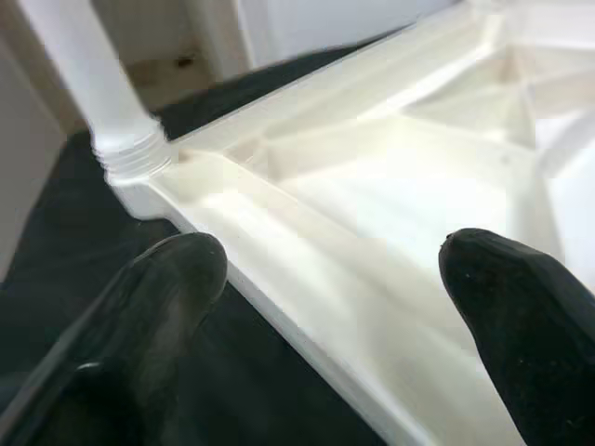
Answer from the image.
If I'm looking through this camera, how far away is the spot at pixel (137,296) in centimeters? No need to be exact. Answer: Depth: 6 cm.
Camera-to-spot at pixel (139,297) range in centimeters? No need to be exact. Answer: The depth is 6 cm.
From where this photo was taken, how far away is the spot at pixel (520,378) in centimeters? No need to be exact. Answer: Its depth is about 7 cm.
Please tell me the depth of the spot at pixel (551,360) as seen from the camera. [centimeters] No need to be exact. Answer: Approximately 6 cm.
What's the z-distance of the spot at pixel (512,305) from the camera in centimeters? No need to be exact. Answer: The depth is 7 cm.
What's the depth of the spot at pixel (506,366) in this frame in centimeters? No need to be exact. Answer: 7 cm.
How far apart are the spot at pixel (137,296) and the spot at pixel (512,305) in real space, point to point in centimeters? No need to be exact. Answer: Straight line: 7 cm.
